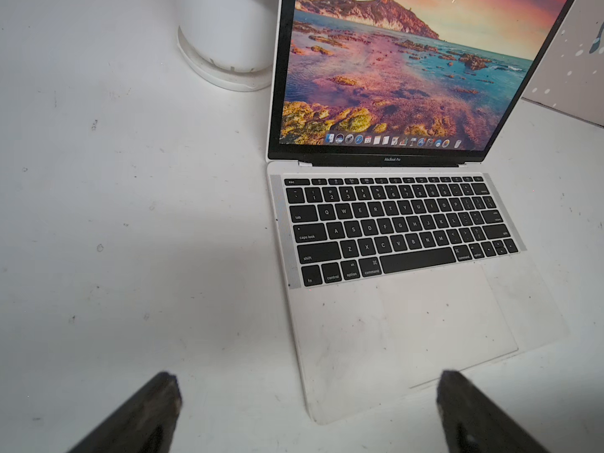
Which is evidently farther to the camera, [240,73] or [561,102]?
[561,102]

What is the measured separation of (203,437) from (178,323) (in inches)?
2.78

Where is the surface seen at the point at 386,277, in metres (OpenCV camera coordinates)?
(0.082, 0.045, 0.267)

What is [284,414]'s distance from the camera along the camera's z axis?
201mm

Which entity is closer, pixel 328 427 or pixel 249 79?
pixel 328 427

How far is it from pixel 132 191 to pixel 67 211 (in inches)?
1.77

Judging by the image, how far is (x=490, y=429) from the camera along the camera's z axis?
0.226ft

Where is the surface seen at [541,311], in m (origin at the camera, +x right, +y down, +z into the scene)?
(0.269, 0.090, 0.307)

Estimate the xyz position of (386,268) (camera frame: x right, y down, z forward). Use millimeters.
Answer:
(83, 38, 271)

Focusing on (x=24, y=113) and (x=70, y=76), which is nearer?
(x=24, y=113)

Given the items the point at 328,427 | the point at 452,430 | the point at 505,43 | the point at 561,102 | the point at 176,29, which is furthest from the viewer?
the point at 561,102

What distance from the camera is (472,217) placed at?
1.100ft

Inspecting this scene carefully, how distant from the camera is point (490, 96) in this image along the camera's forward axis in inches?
11.70

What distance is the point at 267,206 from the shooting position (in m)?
0.27

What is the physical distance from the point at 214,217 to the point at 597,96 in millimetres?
786

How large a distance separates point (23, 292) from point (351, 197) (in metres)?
0.27

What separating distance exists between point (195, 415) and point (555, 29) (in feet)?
1.46

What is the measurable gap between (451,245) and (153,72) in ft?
1.18

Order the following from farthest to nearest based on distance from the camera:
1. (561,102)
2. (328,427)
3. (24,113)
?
(561,102), (24,113), (328,427)

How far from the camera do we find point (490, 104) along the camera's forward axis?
0.30 m

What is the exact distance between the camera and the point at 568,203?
41.1 centimetres

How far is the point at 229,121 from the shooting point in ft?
0.96

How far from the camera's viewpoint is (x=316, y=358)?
0.22 metres
